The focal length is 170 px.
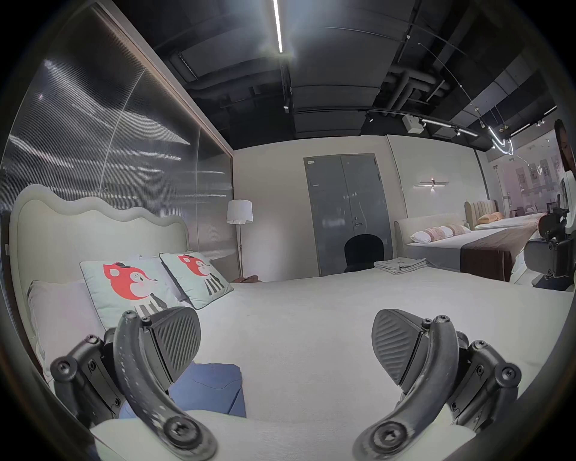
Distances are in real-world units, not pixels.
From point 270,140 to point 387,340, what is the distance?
359.1 centimetres

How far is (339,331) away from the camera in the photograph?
46.9cm

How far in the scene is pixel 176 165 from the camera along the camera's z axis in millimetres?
1446

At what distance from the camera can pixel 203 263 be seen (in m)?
1.066

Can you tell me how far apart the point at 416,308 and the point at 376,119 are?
160.20 inches

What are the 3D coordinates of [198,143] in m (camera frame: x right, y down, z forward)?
(-1.203, -1.160, 1.897)

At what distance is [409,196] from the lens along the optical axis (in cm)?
280.3

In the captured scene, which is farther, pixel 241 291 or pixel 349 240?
pixel 349 240

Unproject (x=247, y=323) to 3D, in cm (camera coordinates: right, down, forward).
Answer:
(-16.4, 37.3, 60.3)

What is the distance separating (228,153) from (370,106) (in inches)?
106.40

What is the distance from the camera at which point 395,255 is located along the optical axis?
2791 mm

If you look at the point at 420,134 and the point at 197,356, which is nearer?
the point at 197,356

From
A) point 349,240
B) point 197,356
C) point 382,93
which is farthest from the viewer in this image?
point 382,93

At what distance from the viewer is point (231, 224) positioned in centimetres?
285.2

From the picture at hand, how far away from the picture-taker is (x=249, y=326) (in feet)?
1.893

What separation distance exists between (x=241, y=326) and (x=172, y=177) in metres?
1.546

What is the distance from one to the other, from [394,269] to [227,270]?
85.65 inches

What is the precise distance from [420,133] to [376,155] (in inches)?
65.71

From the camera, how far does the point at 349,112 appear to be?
2279 mm

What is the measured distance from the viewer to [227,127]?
327.1 cm

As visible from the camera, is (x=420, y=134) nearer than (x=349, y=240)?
No

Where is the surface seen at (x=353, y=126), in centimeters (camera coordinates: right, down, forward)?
(123.5, -197.4, 270.4)

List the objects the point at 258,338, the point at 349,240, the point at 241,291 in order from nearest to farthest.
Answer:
1. the point at 258,338
2. the point at 241,291
3. the point at 349,240
